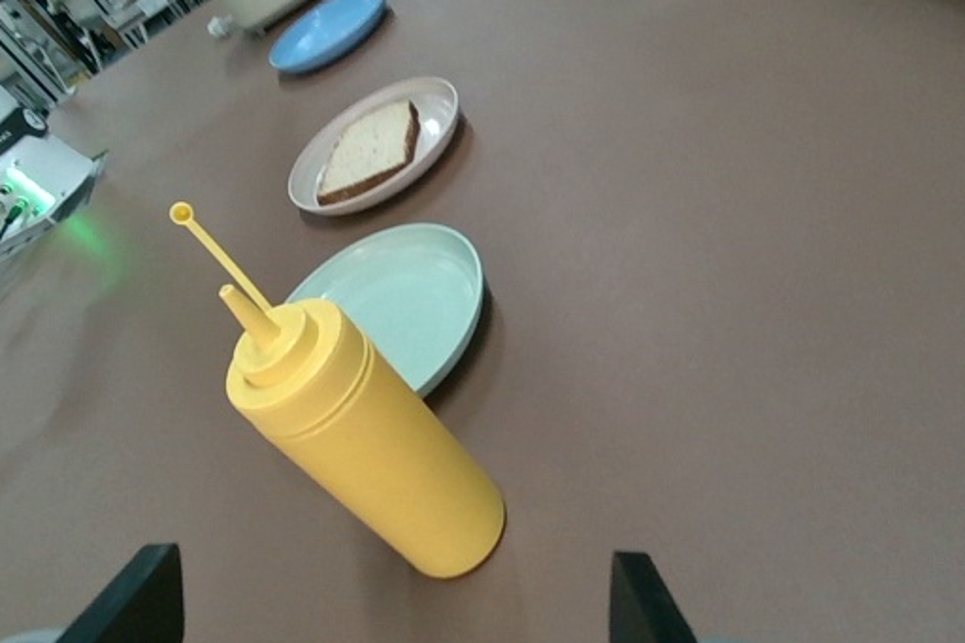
1. The gripper should point straight at the yellow squeeze bottle at pixel column 310, row 381. How far must it move in each in-plane direction?
1.7 inches to the left; 0.5 inches up
2. Measure the gap from the fingertips to the mint-green plate at pixel column 406, row 283.
16.5 inches
3. So how far away from us is the yellow squeeze bottle at pixel column 310, row 381 in this picture?
11.4 inches
